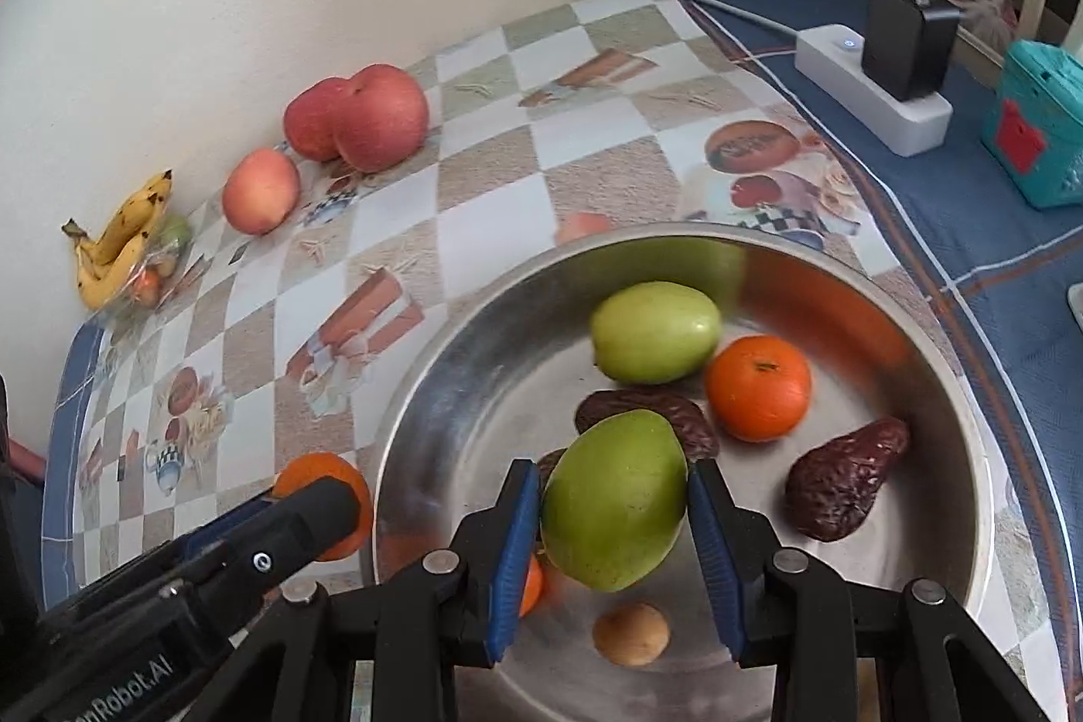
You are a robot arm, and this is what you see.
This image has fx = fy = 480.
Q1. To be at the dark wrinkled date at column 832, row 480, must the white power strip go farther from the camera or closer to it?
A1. closer

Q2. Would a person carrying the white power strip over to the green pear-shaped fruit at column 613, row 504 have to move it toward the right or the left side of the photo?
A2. left

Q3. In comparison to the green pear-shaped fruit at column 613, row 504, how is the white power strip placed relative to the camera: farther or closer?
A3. farther

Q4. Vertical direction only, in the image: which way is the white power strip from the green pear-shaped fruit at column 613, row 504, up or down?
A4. up

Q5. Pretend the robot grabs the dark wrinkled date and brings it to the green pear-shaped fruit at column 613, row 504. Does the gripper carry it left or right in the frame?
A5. left

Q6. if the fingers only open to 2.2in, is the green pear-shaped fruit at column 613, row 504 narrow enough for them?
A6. yes

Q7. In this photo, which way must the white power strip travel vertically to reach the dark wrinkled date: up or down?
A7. down

